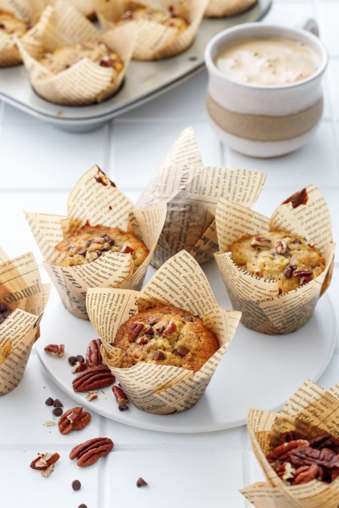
How wide should I open the fingers to get around the pecan nut piece at 91,451?
Answer: 1.4 centimetres
I'd like to know the width of the cream colored paper at 155,293.
Answer: 10.1 centimetres
How far is the ceramic mug at 264,103 from me, looking through this camera?
Answer: 84.3 centimetres
Check whether the width of the ceramic mug at 264,103 is under 5 centimetres. (yes/no)
Answer: no
